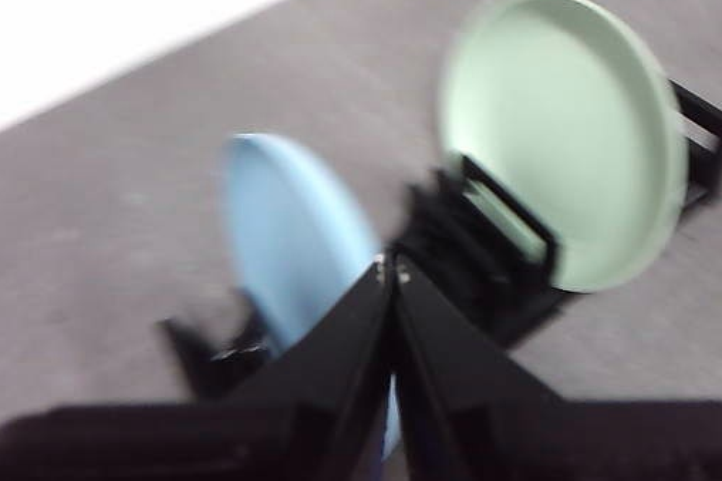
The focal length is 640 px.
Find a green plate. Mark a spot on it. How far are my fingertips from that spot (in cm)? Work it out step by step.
Where the fingertips would meet: at (391, 277), depth ≈ 13.3 cm
Green plate: at (559, 100), depth ≈ 45.2 cm
Ahead = object depth − fingertip depth = 45.2 − 13.3 = 31.9 cm
Right of the fingertips ≈ 11.8 cm
Down from the fingertips ≈ -6.0 cm
Distance = √(ahead² + right² + down²) = √(31.9² + 11.8² + (-6.0)²) = 34.5 cm
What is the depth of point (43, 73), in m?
0.693
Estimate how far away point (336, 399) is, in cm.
7.9
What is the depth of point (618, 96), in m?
0.417
